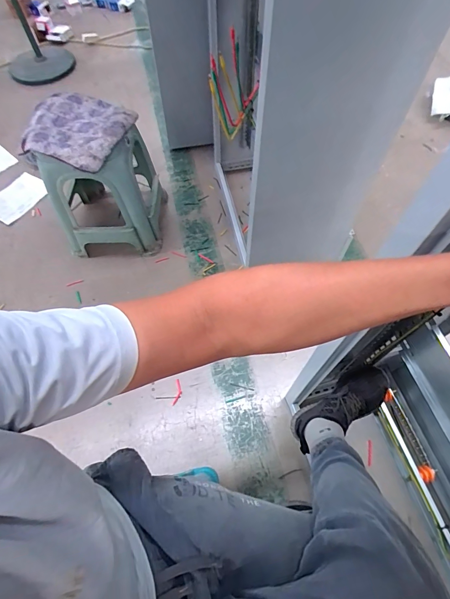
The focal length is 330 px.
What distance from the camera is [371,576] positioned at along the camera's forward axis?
388mm

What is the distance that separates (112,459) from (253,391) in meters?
0.691

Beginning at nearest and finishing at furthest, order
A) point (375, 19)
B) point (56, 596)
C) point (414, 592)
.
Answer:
point (56, 596) → point (414, 592) → point (375, 19)

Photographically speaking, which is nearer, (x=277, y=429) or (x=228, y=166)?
(x=277, y=429)

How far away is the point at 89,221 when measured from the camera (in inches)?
64.10

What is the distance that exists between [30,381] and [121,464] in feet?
1.104

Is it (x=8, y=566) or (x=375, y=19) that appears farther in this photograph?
(x=375, y=19)

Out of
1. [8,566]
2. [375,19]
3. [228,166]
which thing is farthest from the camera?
[228,166]

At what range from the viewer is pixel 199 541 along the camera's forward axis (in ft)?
1.457

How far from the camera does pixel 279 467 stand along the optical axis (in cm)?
102.6

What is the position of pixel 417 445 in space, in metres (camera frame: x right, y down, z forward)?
(0.466, 0.354, 0.807)

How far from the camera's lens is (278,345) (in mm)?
333

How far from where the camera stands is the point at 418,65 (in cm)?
81.6

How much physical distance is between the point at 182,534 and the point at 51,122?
4.219 feet

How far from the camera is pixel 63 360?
9.51 inches

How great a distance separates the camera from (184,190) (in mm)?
1627

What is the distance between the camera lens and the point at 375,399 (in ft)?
2.637

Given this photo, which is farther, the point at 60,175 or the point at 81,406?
the point at 60,175

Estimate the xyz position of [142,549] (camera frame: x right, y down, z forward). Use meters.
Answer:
(-0.107, 0.325, 0.433)

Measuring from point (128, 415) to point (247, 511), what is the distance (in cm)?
71.3

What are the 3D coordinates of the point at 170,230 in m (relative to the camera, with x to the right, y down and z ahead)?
(-0.246, -0.309, 1.492)

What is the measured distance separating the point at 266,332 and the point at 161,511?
32.3cm

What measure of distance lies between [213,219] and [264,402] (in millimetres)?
830
